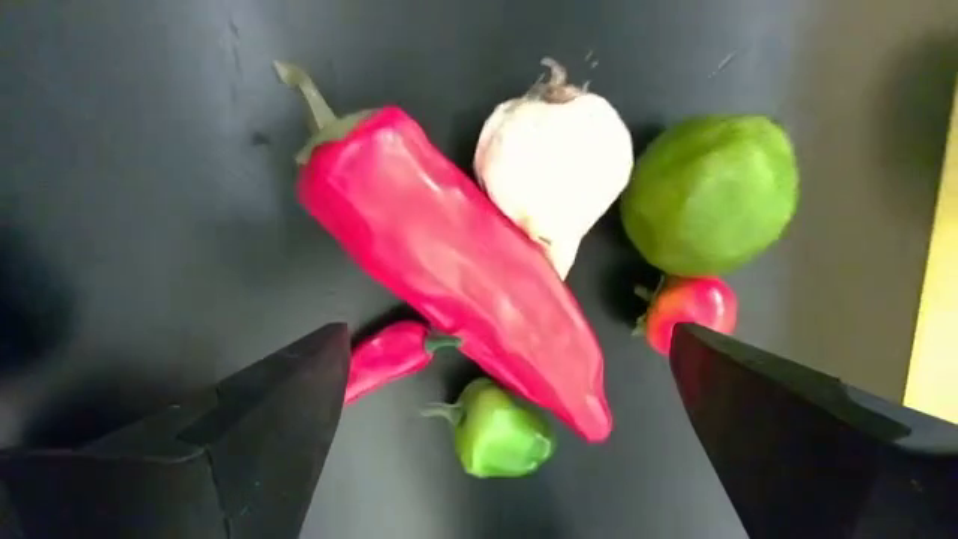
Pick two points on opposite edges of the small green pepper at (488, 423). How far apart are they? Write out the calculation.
Actual size: about 3.4 cm
Edge pixels: (463, 390), (527, 473)
Apparent size = sqrt((527 - 463)^2 + (473 - 390)^2) = 105 px
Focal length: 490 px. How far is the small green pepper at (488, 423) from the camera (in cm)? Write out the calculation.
Depth = focal length * actual size / apparent size = 490 * 3.4 / 105 = 15.9 cm
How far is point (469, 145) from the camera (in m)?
0.154
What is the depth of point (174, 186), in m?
0.139
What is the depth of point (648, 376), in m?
0.189
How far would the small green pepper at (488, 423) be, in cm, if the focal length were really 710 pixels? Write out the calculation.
Depth = focal length * actual size / apparent size = 710 * 3.4 / 105 = 23.0 cm
